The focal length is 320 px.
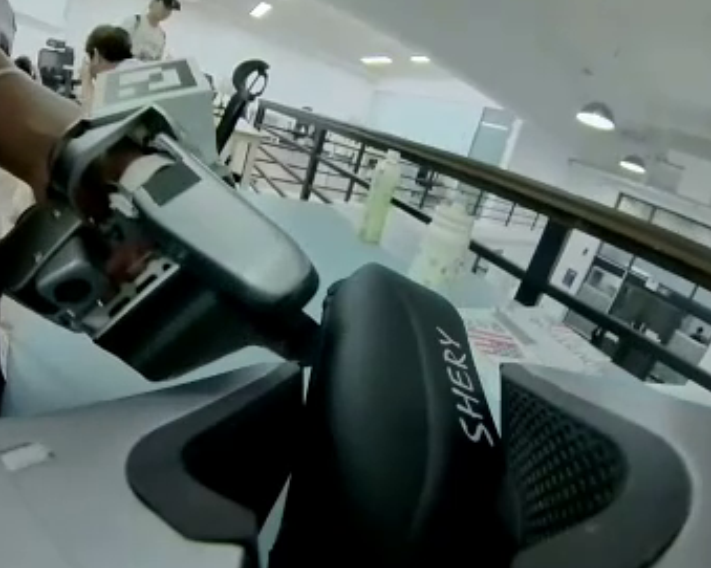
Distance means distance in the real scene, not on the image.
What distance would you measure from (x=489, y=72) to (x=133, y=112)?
206.81 inches

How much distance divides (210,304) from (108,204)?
82 millimetres

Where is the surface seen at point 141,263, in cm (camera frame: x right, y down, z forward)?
(-11.4, -0.6, 15.8)

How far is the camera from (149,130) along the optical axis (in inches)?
5.29

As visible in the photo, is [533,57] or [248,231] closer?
[248,231]

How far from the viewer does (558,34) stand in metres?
2.637

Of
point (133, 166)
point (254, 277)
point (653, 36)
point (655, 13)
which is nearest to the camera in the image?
point (254, 277)

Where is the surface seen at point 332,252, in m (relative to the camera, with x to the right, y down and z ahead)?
(-0.048, -0.063, 0.657)

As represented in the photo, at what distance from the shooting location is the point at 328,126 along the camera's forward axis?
1539mm

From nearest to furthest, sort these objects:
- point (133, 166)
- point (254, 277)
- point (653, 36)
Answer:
point (254, 277)
point (133, 166)
point (653, 36)

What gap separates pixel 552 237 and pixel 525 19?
3.939m

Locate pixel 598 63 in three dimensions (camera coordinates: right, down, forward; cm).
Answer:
(323.6, -279.8, 278.0)

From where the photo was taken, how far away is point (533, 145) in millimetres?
5122

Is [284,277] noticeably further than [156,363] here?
No

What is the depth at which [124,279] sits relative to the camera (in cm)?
15.7

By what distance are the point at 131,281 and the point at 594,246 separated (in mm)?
8393

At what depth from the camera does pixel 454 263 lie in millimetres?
507

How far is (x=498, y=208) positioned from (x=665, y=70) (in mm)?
4132

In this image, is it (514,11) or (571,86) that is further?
(571,86)

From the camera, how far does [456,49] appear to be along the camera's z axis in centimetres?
350.6

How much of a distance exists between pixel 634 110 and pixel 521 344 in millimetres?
5618

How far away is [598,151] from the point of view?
486.7cm

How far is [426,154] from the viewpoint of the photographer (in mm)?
986
